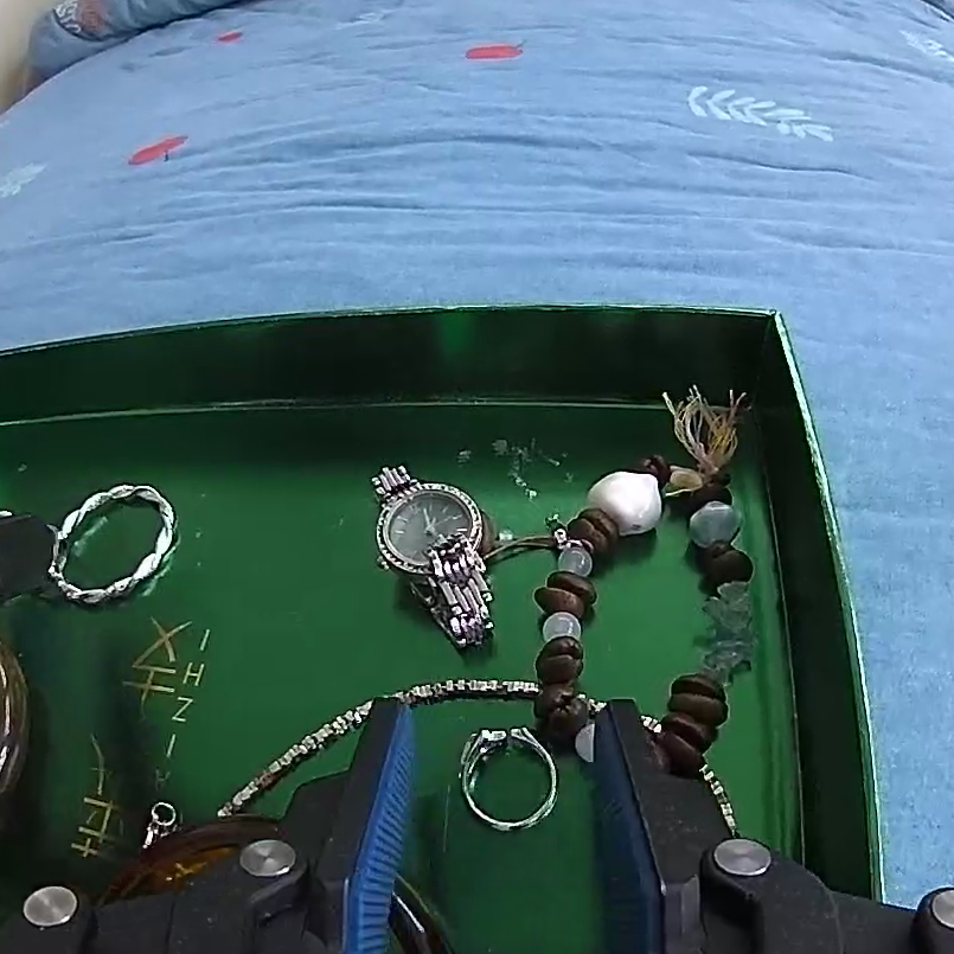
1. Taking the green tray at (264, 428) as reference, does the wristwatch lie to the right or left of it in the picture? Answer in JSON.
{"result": "right"}
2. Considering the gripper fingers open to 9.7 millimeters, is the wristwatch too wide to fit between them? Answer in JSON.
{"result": true}
